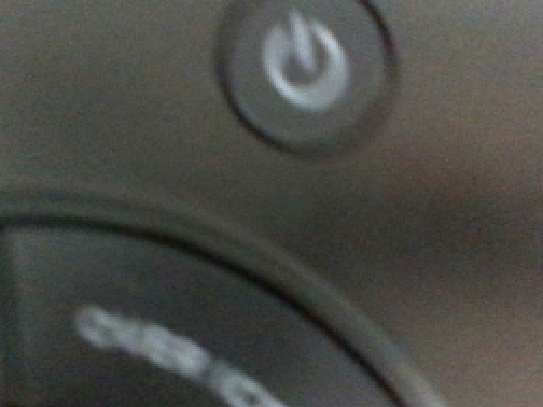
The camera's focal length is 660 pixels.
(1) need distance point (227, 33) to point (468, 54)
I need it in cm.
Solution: 1.7 centimeters
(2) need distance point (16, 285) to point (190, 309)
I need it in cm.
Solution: 1.3 centimeters
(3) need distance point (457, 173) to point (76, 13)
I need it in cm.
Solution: 3.0 centimeters
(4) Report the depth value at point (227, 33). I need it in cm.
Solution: 4.8 centimeters
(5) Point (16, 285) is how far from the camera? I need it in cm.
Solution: 4.7 centimeters
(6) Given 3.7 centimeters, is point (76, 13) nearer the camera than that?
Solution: No
